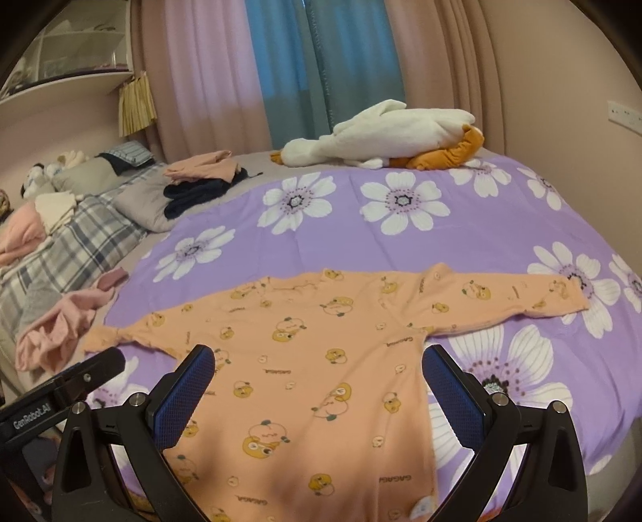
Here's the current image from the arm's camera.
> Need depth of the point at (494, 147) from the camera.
About 113.7 centimeters.
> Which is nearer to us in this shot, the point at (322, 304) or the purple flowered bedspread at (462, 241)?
It looks like the point at (322, 304) is nearer.
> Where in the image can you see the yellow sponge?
I can't see the yellow sponge here.
